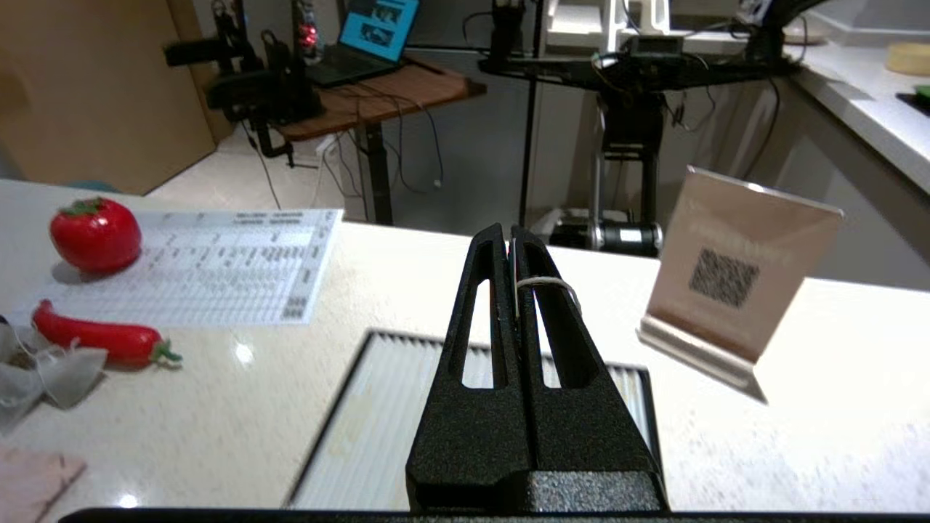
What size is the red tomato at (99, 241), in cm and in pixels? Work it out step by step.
Real span ≈ 8.3 cm
Opposite edges: (78, 199), (115, 272)
Span in pixels = √((115 - 78)² + (272 - 199)²) = 82 px
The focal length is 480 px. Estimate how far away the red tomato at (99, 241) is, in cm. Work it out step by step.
Distance from the camera = focal length · real span / span in pixels = 480 · 8.3 / 82 = 48.6 cm
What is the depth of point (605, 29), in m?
1.251
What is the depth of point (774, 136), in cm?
128.3
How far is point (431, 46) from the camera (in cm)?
150.6
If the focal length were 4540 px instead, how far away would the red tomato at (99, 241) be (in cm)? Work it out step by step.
Distance from the camera = focal length · real span / span in pixels = 4540 · 8.3 / 82 = 459.5 cm
